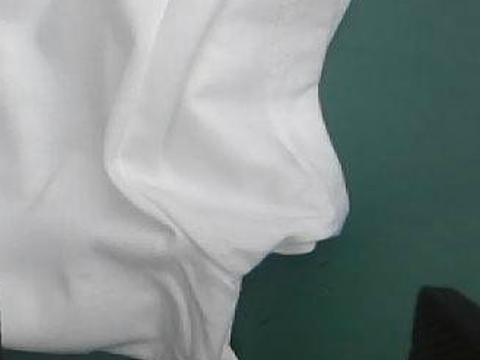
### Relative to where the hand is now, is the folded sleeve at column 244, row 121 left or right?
Right.

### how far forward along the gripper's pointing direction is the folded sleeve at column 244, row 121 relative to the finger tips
0.153 m.

